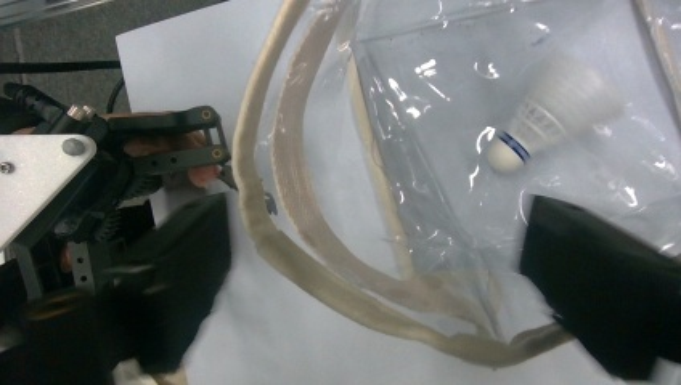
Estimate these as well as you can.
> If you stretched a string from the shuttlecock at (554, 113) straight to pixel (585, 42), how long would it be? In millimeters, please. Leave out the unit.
63
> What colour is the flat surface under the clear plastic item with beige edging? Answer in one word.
White
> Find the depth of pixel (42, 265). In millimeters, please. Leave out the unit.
182
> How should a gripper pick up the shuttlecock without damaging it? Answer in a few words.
Gently, by its rounded base
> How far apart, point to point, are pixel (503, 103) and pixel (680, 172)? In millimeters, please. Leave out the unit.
139
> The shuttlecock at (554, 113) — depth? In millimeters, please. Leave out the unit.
275
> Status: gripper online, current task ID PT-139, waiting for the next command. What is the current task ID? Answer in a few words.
PT-139
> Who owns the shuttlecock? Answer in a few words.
Can't tell from the photo
